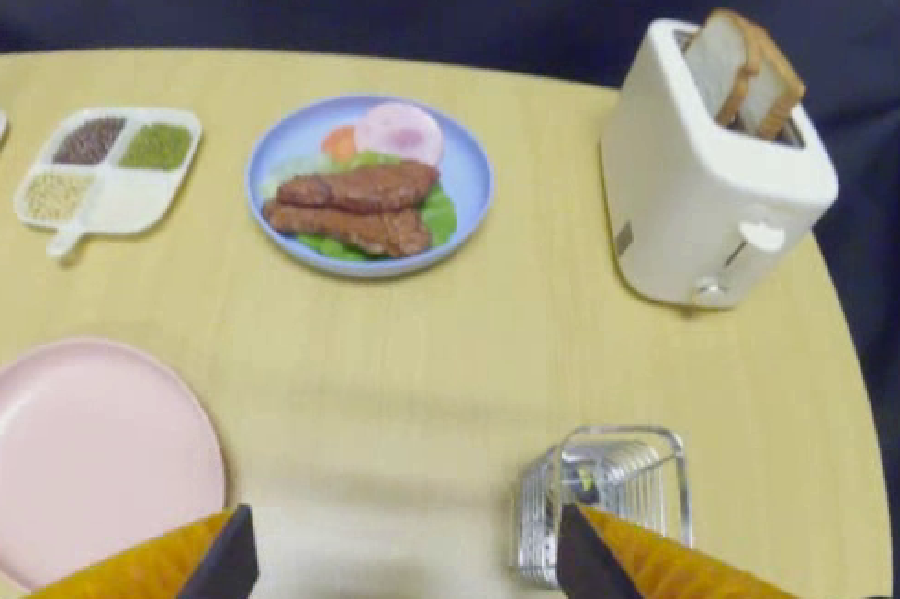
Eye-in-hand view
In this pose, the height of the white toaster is 16.5 centimeters.
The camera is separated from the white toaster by 36.4 centimeters.
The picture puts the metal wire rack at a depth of 35.7 centimeters.
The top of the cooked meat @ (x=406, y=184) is 4.3 centimeters above the table.
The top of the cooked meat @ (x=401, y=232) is 3.6 centimeters above the table.
